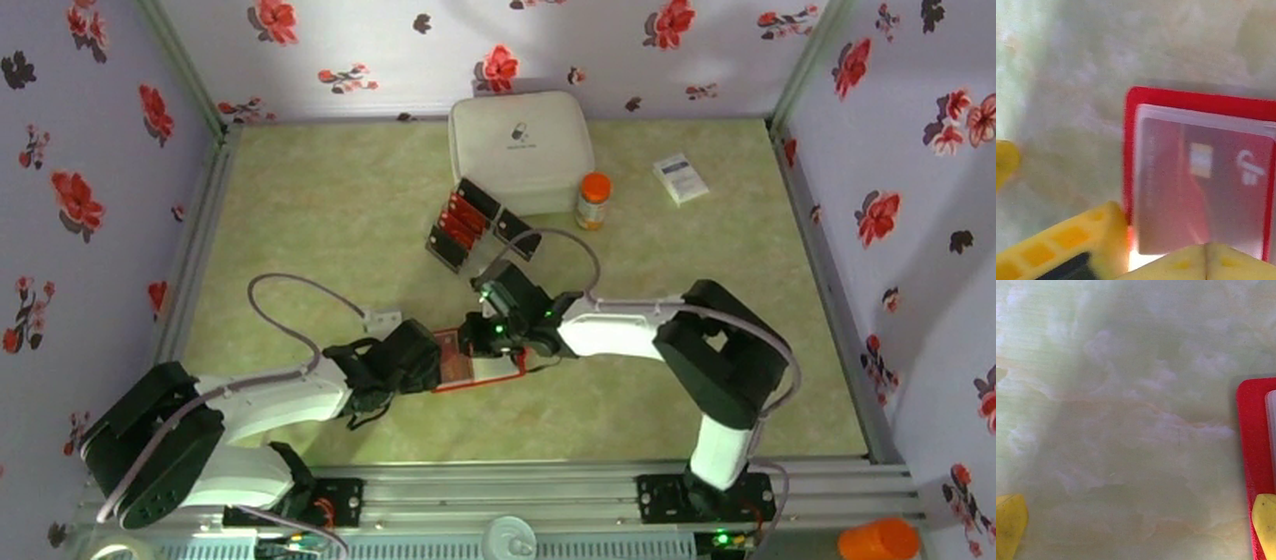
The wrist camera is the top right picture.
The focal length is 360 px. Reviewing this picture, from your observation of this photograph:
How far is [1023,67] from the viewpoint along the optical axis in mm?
213

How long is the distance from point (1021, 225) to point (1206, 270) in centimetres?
18.0

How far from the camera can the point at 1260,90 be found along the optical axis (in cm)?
10.9

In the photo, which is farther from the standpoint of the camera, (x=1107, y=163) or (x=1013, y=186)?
(x=1013, y=186)

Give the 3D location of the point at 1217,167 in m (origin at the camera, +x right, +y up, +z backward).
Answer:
(0.026, -0.009, -0.115)

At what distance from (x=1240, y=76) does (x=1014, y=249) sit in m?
0.09

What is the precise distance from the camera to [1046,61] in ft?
0.64

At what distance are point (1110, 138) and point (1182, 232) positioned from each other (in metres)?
0.06

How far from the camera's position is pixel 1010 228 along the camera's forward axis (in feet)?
0.80

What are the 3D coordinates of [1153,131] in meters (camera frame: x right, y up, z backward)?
(0.007, 0.003, -0.133)

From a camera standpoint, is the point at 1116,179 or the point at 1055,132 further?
the point at 1055,132

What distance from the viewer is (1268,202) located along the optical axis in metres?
0.10

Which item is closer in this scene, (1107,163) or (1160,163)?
(1160,163)

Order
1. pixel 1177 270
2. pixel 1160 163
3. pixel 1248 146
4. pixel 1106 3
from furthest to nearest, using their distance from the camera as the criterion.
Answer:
pixel 1106 3, pixel 1160 163, pixel 1248 146, pixel 1177 270

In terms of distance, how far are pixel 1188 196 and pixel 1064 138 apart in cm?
8.8

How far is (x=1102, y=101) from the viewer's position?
0.545ft

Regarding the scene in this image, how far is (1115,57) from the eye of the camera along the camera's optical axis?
0.16 m

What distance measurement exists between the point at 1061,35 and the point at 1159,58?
2.66 inches

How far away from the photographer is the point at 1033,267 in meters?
0.12

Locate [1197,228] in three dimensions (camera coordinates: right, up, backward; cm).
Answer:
(2.1, -3.0, -12.4)

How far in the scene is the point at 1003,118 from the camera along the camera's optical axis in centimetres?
23.6

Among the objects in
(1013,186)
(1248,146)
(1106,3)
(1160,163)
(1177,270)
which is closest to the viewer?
(1177,270)

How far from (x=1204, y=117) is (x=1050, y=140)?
107 millimetres
